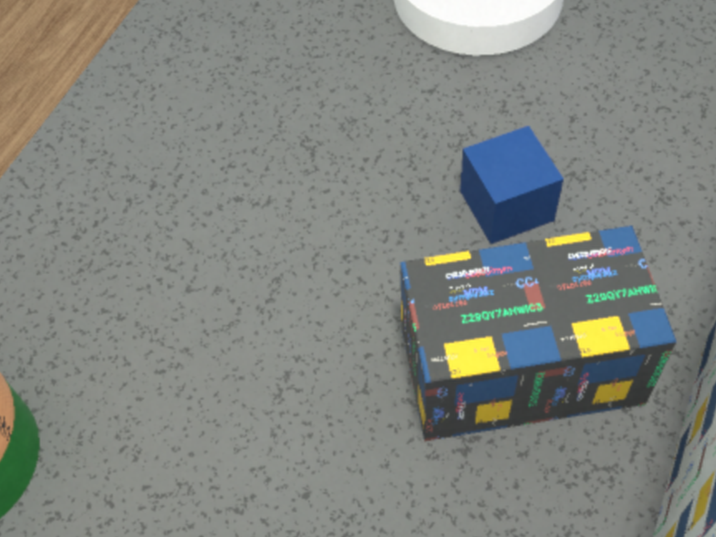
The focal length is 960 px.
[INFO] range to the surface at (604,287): 18.3 inches
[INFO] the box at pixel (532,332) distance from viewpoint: 17.9 inches
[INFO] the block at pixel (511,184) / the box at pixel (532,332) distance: 4.5 inches
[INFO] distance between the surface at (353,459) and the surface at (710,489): 7.8 inches
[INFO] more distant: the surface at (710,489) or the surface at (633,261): The surface at (633,261)
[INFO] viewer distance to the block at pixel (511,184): 21.2 inches
